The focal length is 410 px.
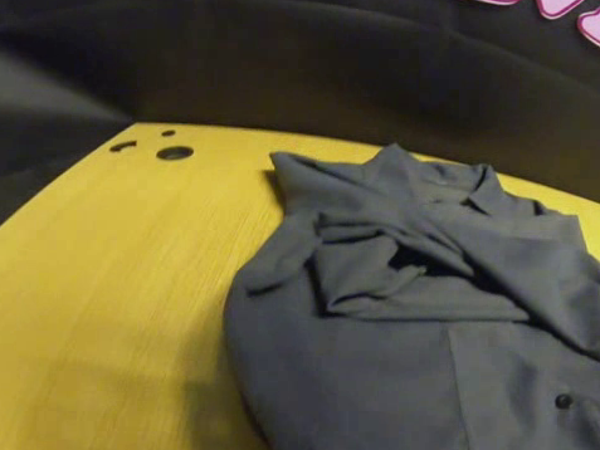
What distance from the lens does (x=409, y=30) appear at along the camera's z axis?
1.545 ft

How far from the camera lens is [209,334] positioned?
0.931ft

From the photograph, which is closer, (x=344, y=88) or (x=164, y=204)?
(x=164, y=204)

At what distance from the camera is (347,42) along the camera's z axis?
0.507 meters

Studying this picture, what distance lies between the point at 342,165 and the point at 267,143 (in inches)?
6.44

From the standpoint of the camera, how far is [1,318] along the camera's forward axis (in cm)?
27.7

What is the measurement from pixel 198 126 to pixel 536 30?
558 millimetres

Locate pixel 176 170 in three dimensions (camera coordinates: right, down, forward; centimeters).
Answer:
(-16.9, -9.1, 53.9)

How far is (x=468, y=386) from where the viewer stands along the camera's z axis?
24.2 centimetres

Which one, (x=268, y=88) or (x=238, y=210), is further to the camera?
(x=268, y=88)

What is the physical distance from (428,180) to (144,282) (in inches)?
15.96

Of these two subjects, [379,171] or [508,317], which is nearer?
[508,317]

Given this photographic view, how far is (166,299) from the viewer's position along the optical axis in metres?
0.316

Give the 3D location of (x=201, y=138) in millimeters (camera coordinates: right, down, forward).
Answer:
(-160, -165, 638)

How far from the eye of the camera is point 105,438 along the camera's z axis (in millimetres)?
197

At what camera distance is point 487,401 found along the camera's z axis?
0.758 ft

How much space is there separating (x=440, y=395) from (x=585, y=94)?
53.9cm

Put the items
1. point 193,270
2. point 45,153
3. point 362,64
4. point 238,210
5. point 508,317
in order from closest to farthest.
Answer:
point 508,317 < point 193,270 < point 238,210 < point 362,64 < point 45,153

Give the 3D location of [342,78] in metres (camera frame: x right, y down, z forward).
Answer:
(0.056, -0.249, 0.559)

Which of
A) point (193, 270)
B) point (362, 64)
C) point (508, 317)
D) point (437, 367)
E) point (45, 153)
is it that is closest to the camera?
point (437, 367)

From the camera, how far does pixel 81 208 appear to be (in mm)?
446

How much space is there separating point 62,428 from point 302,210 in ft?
0.997

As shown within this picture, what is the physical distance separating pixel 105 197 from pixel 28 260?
144 millimetres
